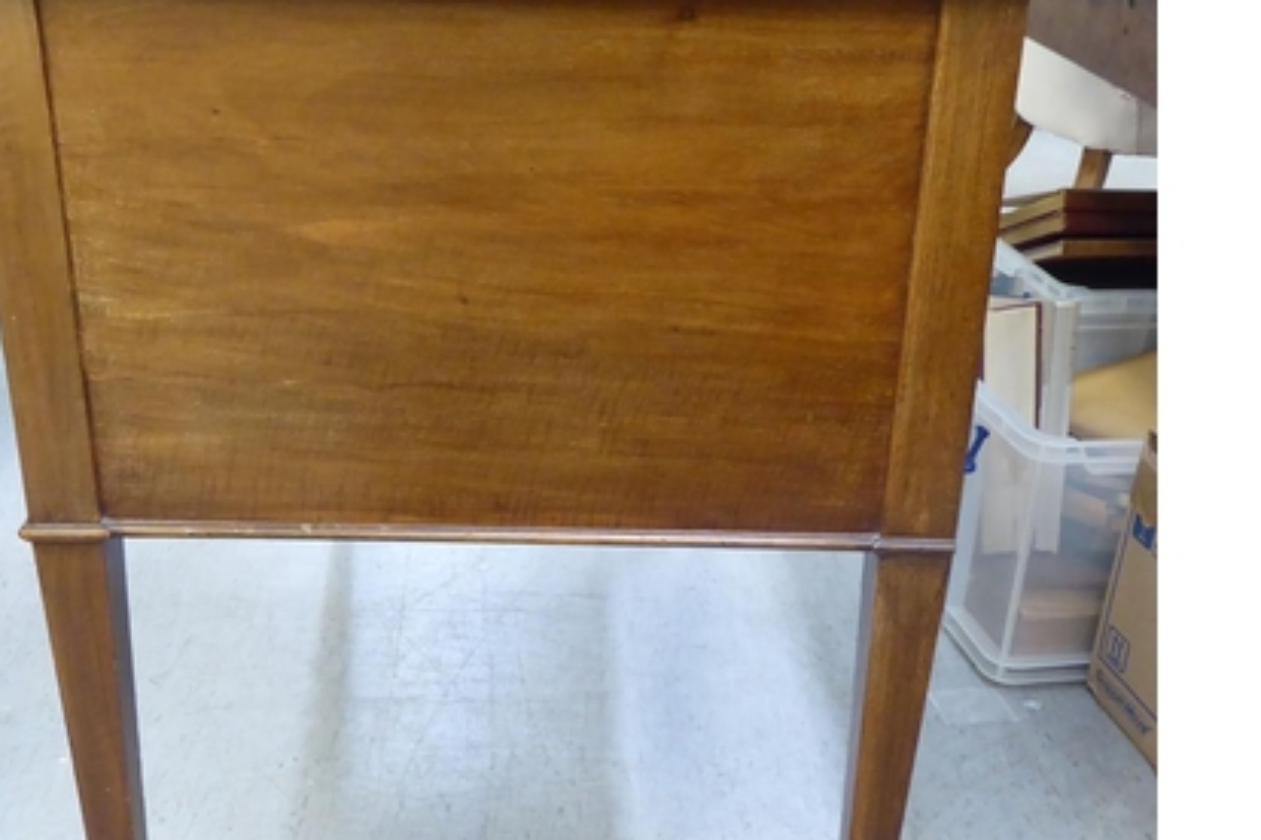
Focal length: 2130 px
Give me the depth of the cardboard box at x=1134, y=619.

2.13 meters

